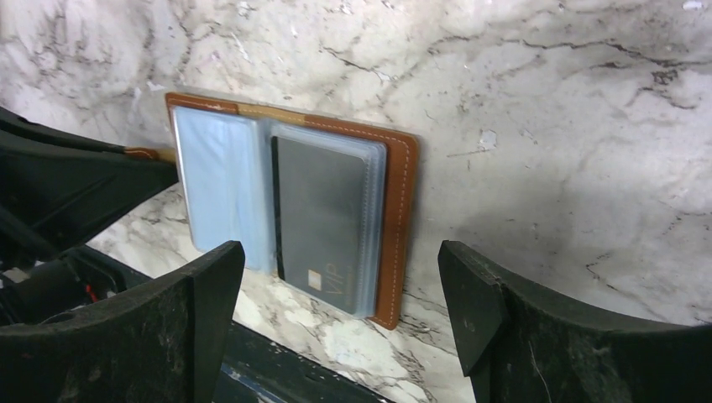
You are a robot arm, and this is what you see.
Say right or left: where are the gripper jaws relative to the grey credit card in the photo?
Right.
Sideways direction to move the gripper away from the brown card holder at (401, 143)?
Left.
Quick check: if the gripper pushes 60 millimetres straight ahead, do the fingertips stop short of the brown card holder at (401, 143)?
Nope.
